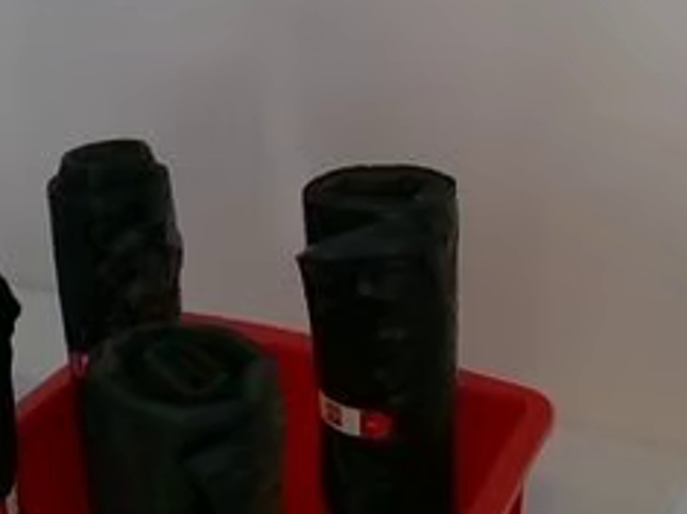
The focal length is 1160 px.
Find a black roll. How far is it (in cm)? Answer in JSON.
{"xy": [378, 267], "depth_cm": 33.9}
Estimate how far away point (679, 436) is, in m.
0.514
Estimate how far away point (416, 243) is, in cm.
33.9
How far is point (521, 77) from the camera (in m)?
0.482
